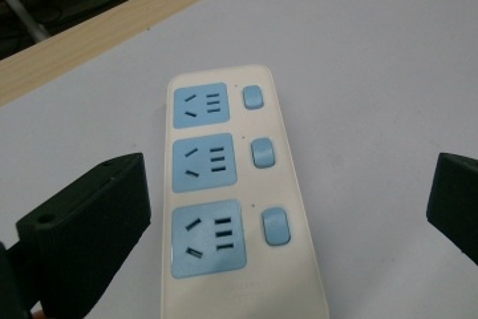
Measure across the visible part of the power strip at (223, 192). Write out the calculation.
Actual span ≈ 7.0 cm
Edge pixels: (163, 192), (299, 192)
Apparent span = 299 − 163 = 136 px
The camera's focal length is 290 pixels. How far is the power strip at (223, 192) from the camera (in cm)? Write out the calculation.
Depth = focal length × actual span / apparent span = 290 × 7.0 / 136 = 14.9 cm
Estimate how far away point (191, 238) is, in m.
0.14
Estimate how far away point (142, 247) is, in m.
0.16
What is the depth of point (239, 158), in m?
0.16
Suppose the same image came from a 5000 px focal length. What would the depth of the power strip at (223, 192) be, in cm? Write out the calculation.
Depth = focal length × actual span / apparent span = 5000 × 7.0 / 136 = 257.4 cm
